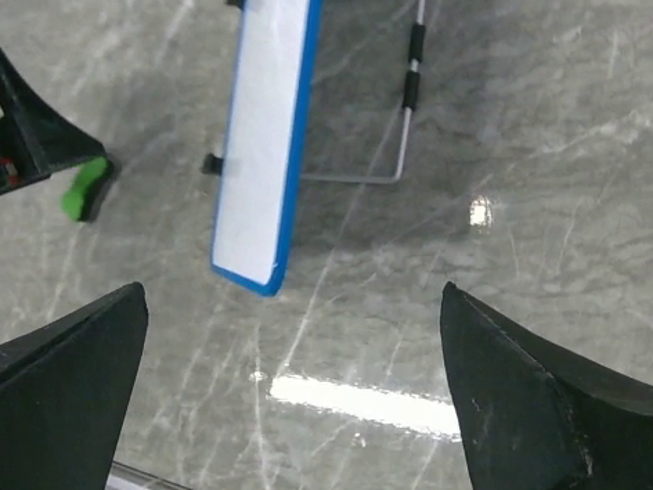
depth of pixel (429,306): 37.7 centimetres.
range to pixel (154,6): 53.1 centimetres.
range to pixel (595,337): 32.7 centimetres.
3D dist pixel (317,183) to pixel (639,413): 36.8 centimetres.
pixel (639,413) depth estimate: 6.7 centimetres.
d(pixel (327,417), pixel (595,337)): 19.3 centimetres.
